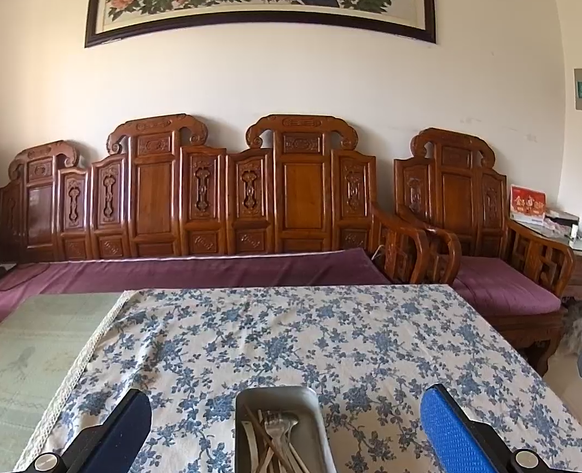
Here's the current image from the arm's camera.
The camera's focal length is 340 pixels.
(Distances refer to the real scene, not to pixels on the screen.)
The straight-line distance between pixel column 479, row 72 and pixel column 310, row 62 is 96 cm.
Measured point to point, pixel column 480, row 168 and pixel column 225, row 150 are 133 cm apart.
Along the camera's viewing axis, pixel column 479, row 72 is 154 cm out.
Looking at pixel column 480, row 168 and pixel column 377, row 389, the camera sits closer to pixel column 377, row 389.
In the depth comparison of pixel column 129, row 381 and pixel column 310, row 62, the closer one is pixel column 129, row 381.
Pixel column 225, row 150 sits 155 cm from the camera.
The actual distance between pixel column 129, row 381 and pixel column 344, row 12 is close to 177 cm.
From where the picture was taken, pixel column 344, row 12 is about 142 cm away.
